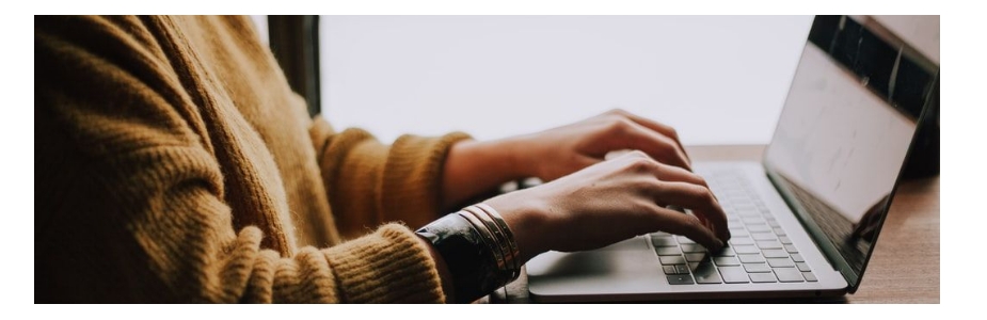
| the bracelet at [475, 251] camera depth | 25.7 inches |
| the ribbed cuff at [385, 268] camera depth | 24.7 inches |
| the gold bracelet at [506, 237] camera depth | 26.3 inches |
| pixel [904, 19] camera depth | 29.6 inches |
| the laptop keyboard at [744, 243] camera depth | 29.6 inches |
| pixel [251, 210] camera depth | 26.4 inches |
